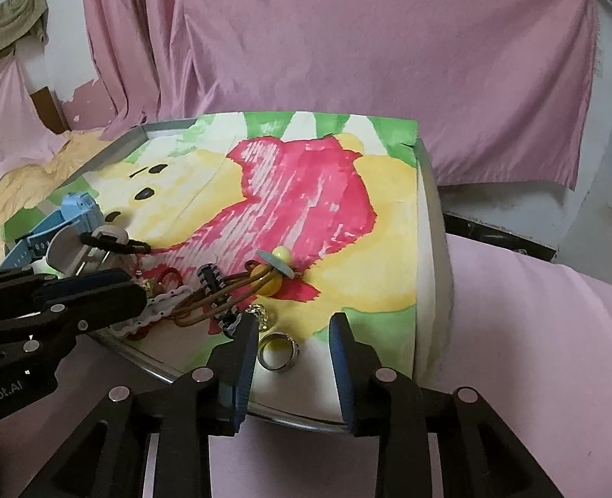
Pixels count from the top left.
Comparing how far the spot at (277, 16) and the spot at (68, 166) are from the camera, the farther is the spot at (68, 166).
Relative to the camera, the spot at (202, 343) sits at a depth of 13.5 centimetres.
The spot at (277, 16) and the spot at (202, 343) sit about 90.2 centimetres from each other.
